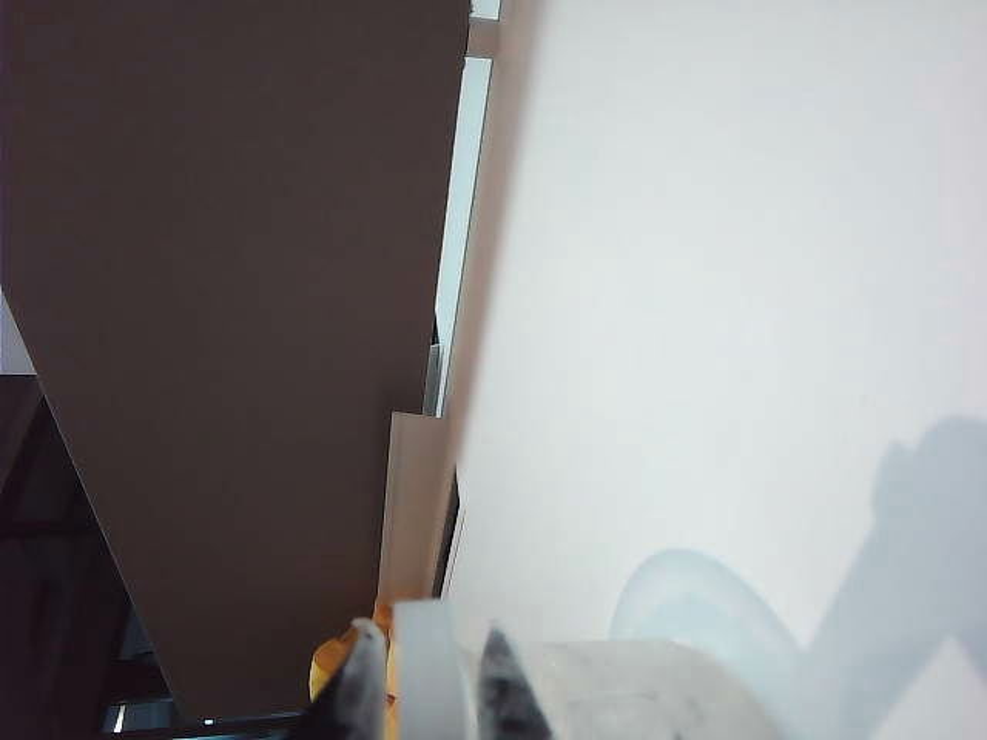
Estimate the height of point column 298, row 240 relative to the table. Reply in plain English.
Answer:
It's 12.9 cm up.
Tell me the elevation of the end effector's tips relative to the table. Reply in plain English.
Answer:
The tips are 8.3 cm up.
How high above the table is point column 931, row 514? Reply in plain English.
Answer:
It's 0.0 cm up.
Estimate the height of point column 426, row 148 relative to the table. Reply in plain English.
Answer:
It's 4.2 cm up.
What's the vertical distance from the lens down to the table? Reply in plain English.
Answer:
The camera is at 9.6 cm.
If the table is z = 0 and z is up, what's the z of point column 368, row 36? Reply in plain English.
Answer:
Its height is 8.3 cm.
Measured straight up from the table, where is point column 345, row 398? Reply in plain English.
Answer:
Its height is 9.5 cm.
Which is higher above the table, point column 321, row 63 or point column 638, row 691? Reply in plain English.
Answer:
It's point column 321, row 63.
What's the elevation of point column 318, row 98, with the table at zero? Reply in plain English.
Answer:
Its height is 11.3 cm.
